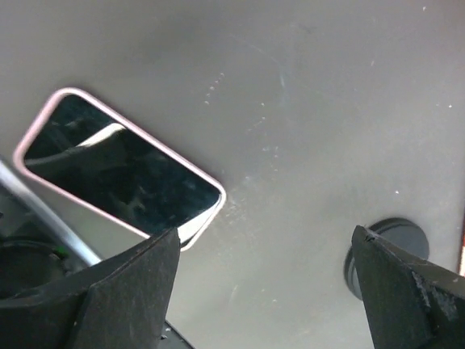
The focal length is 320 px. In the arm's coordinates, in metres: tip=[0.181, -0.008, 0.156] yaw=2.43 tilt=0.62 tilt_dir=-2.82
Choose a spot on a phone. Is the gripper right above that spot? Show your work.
Phone: pixel (79, 149)
Where the gripper would land: (210, 162)
Error right in the image ≈ -0.100 m
Error up in the image ≈ 0.022 m
Image right, in the arm's axes = (cos(yaw), sin(yaw)) = (cos(2.43), sin(2.43)) = (-0.757, 0.653)
Image up, in the arm's axes = (-sin(yaw), cos(yaw)) = (-0.653, -0.757)
Move = error right × image right + error up × image up = -0.100 × (-0.757, 0.653) + 0.022 × (-0.653, -0.757) = (0.061, -0.082) m
Goal = tip + move = (0.181, -0.008) + (0.061, -0.082) = (0.242, -0.090) m
Distance to move = √(0.061² + (-0.082)²) = 0.102 m
Lined up (within 0.02 m)? 0.102 ≥ 0.02, so no
